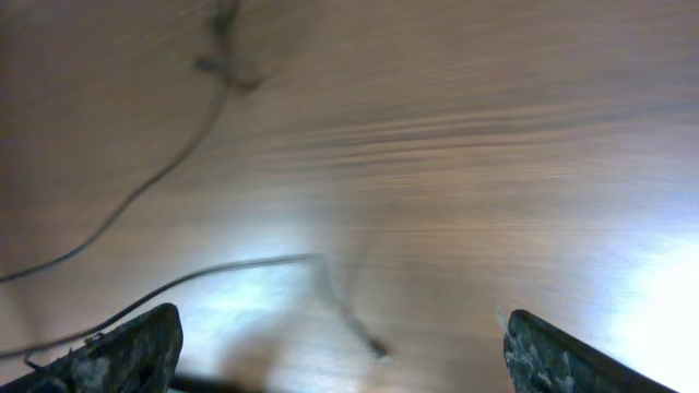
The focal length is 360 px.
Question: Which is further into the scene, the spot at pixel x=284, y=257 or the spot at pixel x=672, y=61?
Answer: the spot at pixel x=284, y=257

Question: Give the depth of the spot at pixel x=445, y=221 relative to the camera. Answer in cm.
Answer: around 32.3 cm

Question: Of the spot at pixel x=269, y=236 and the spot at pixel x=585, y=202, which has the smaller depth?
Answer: the spot at pixel x=585, y=202

